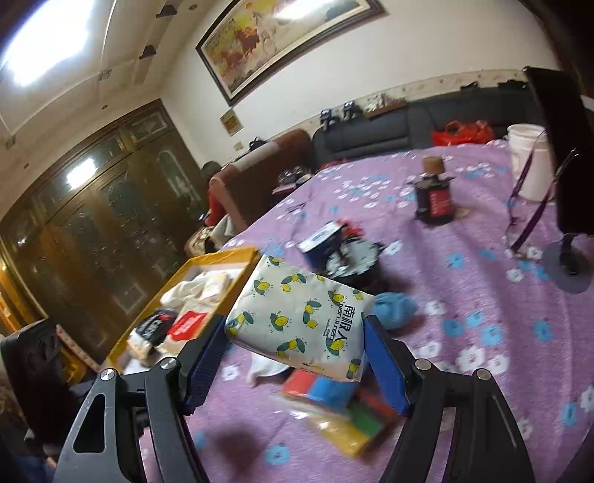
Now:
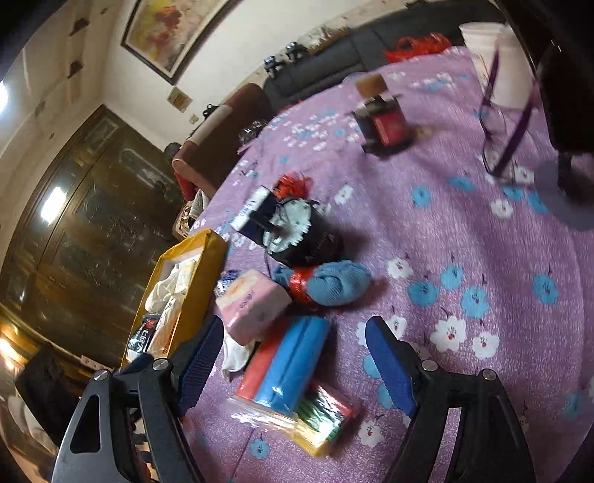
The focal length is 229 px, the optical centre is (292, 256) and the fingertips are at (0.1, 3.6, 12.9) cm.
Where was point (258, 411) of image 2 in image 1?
[304, 407]
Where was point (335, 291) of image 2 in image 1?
[390, 314]
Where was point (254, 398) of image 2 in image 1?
[305, 394]
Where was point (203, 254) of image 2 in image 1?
[246, 268]
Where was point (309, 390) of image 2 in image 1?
[355, 394]
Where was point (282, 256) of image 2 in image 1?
[346, 281]
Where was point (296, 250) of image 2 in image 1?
[358, 279]
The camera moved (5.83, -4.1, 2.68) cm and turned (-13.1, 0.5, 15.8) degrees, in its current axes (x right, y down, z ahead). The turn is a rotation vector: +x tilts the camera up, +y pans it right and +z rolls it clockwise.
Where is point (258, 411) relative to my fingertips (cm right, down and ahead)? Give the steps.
In image 1: (304, 407)
Lens distortion: too large to triangulate
Depth ≈ 13.9 cm
Right of the camera ≈ -2.5 cm
Down from the camera ≈ 11.4 cm
Offset = (right, down, depth) − fingertips = (-2.5, 11.4, 13.9) − (0.1, 3.6, 12.9) = (-2.6, 7.8, 1.0) cm
Between the fingers? no
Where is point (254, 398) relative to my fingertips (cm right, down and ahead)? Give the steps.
In image 1: (305, 394)
Lens distortion: too large to triangulate
Depth ≈ 14.0 cm
Right of the camera ≈ -2.8 cm
Down from the camera ≈ 10.2 cm
Offset = (right, down, depth) − fingertips = (-2.8, 10.2, 14.0) − (0.1, 3.6, 12.9) = (-2.9, 6.6, 1.1) cm
Between the fingers? no
